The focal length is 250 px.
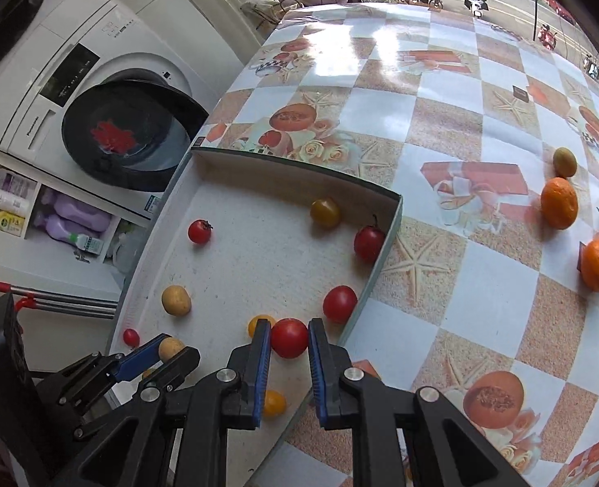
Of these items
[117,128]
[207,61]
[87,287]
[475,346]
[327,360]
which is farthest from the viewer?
[207,61]

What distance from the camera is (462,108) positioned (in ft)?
0.56

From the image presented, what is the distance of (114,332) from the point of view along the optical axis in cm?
20.9

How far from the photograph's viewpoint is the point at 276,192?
21.1cm

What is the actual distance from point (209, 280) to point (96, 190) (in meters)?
0.79

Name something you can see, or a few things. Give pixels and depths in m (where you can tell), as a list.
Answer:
- washing machine (90, 108)
- red cherry tomato (289, 338): 0.108 m
- green-brown fruit (564, 161)

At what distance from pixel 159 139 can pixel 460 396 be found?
1015 mm

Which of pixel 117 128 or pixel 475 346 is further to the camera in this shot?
pixel 117 128

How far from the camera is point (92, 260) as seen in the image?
2.342 ft

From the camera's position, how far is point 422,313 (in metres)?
0.14

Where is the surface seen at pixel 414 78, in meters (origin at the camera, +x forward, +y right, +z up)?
(0.200, 0.120, 0.173)

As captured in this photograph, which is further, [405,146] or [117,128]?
[117,128]

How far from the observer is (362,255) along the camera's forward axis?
6.20 inches

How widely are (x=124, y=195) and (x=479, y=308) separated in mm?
996

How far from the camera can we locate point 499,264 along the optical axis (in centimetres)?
13.3

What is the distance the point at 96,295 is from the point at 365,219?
2.422 feet

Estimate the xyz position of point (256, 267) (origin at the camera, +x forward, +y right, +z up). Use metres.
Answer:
(0.196, -0.034, -0.019)

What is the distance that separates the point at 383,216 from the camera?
16.3 cm
